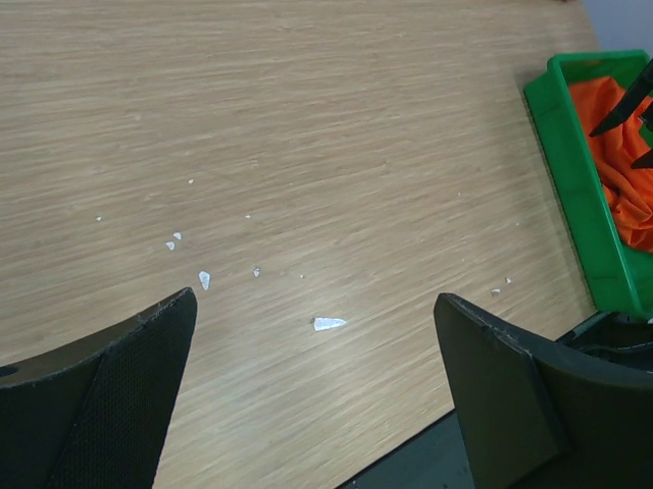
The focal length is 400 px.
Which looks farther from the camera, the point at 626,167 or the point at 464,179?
the point at 626,167

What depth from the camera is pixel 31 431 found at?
0.064 m

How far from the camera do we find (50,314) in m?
0.300

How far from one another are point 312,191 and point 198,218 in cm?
11.8

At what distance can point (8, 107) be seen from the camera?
312 mm

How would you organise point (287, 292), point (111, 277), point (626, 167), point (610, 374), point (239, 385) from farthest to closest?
1. point (626, 167)
2. point (287, 292)
3. point (239, 385)
4. point (111, 277)
5. point (610, 374)

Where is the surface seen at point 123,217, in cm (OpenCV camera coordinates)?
(-17.0, -2.5, 33.3)

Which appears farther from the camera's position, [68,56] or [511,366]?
[68,56]

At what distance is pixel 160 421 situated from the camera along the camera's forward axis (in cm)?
11.5

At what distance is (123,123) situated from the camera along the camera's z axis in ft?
1.136

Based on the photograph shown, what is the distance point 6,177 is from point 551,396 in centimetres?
37.7

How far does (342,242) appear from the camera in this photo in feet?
1.362

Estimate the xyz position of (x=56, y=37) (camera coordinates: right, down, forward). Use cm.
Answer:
(-22.9, -17.8, 33.5)

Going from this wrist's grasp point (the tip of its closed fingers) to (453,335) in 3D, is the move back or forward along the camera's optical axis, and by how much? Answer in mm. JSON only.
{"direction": "back", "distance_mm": 20}

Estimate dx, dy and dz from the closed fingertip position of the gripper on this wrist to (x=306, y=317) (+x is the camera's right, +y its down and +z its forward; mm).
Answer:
(-17, 50, 236)

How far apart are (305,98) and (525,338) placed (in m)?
0.384

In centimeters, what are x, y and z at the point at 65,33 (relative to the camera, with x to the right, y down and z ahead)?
(-22.4, -18.3, 33.9)

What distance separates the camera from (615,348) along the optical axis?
0.524 meters

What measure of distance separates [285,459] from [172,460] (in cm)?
9.5

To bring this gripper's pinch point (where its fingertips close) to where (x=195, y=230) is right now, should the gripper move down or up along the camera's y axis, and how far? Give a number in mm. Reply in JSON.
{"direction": "up", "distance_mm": 32}

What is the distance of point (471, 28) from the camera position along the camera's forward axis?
1.832ft

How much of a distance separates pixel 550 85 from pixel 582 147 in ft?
0.314

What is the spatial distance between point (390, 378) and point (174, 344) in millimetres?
324

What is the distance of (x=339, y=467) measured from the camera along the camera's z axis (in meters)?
0.374

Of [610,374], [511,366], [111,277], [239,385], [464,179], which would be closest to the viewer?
[610,374]

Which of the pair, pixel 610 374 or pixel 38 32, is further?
pixel 38 32

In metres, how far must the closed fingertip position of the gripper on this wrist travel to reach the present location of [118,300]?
0.240
